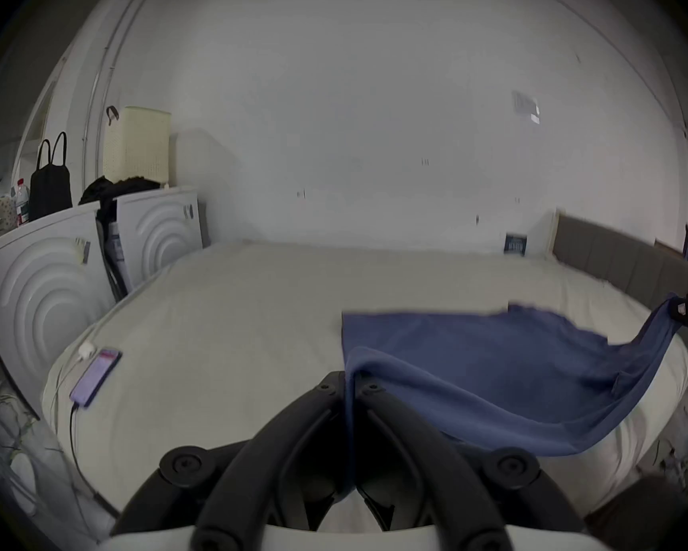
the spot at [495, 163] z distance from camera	0.97 m.
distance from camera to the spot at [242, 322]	0.47 m.
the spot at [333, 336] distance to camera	0.44 m.
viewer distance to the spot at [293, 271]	0.75 m.
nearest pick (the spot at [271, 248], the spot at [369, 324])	The spot at [369, 324].
